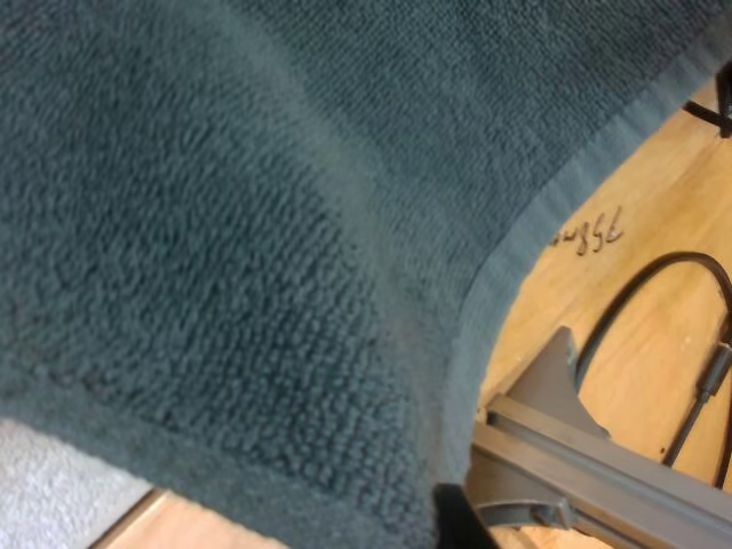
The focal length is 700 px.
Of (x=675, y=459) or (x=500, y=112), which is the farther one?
(x=675, y=459)

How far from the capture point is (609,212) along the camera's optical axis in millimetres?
357

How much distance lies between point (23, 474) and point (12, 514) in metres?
0.012

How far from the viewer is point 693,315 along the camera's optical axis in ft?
1.570

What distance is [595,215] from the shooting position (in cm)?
34.8

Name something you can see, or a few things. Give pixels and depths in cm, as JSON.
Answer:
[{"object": "dark pen scrawl", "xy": [589, 236], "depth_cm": 35.1}, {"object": "bench", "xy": [652, 183], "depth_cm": 38.0}]

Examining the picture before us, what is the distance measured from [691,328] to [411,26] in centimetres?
41.2

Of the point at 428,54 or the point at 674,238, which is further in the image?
the point at 674,238

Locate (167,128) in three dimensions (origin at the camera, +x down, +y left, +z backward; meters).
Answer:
(-0.021, 0.029, -0.094)

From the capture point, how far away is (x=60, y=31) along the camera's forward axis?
9.4 cm

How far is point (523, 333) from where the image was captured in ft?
1.090

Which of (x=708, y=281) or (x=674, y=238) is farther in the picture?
(x=708, y=281)

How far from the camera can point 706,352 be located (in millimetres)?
518

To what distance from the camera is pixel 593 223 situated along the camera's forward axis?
34.9cm

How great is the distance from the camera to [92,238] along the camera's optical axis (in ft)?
0.284

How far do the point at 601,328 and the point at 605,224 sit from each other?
0.206ft

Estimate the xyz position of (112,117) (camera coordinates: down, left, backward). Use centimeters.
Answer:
(-2.2, 3.6, -9.3)

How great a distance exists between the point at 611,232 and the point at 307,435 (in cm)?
32.7
